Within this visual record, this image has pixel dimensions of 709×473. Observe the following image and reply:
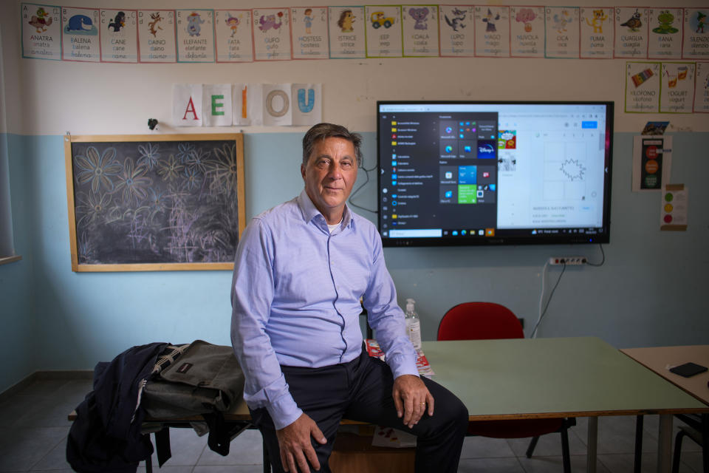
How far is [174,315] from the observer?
3.02 metres

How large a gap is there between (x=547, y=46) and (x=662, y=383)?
2.32 m

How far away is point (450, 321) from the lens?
2100 mm

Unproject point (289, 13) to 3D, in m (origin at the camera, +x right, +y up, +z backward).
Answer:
(-0.44, 1.49, -2.82)

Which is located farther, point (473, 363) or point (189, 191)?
point (189, 191)

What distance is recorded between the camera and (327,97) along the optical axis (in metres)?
2.89

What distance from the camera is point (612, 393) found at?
1.41 metres

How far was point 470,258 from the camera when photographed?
3.02 m

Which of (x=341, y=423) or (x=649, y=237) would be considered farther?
(x=649, y=237)

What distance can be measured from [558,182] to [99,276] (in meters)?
3.24

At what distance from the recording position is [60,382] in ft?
9.85

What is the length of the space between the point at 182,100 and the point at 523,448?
2984 millimetres

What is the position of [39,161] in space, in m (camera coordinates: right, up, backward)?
(-2.17, 0.52, -2.90)

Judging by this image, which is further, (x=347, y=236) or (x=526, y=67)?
(x=526, y=67)

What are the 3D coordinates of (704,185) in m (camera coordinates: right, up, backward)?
(2.51, 0.37, -3.03)

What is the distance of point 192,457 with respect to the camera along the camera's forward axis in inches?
87.7

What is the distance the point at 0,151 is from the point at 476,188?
10.3 ft

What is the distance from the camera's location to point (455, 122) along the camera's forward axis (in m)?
2.77

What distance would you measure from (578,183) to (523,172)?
1.27 ft

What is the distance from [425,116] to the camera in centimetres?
275

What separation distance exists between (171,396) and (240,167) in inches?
74.0
